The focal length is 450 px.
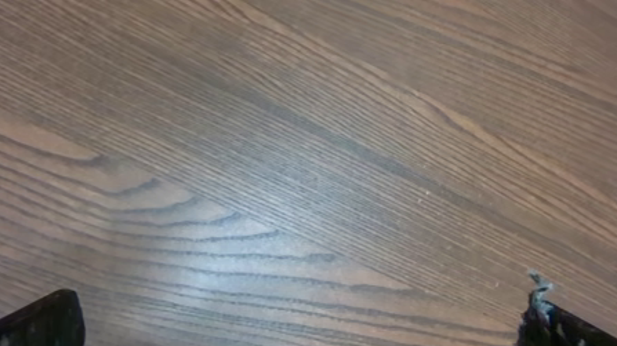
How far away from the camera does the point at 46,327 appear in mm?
83

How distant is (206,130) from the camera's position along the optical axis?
0.33 meters

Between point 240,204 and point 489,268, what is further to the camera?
point 489,268

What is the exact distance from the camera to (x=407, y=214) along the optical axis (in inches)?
14.56

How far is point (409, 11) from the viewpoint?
1.362ft

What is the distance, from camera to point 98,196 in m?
0.30

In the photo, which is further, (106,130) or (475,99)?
(475,99)

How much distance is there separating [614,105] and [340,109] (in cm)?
32.3

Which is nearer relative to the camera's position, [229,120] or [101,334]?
[101,334]

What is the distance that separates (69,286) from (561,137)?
1.462 ft

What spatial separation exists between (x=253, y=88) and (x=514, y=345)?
11.87 inches

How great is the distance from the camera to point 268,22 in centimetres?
36.6

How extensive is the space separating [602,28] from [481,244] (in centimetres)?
31.2

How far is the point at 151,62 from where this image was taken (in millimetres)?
328

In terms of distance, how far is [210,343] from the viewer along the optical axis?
30.3 cm

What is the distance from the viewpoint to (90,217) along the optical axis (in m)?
0.29

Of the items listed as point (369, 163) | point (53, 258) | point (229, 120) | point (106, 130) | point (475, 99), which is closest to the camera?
point (53, 258)

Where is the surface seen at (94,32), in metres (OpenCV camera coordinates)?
(-0.155, -0.102, 0.319)

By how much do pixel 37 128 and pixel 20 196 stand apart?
0.05 metres

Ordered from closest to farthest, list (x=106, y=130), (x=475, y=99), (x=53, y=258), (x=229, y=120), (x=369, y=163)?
(x=53, y=258) < (x=106, y=130) < (x=229, y=120) < (x=369, y=163) < (x=475, y=99)

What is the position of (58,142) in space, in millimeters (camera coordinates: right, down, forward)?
(-167, -20, 297)

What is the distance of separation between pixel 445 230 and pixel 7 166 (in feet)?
1.07

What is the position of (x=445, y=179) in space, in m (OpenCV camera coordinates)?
(0.118, 0.006, 0.389)
